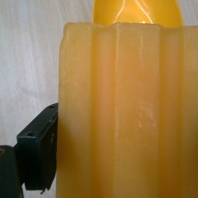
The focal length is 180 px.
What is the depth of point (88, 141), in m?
0.076
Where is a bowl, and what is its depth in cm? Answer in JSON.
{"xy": [137, 12], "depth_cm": 20.8}
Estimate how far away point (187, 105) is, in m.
0.075
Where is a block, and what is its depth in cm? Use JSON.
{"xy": [135, 102], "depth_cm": 7.4}
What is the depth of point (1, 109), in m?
0.191
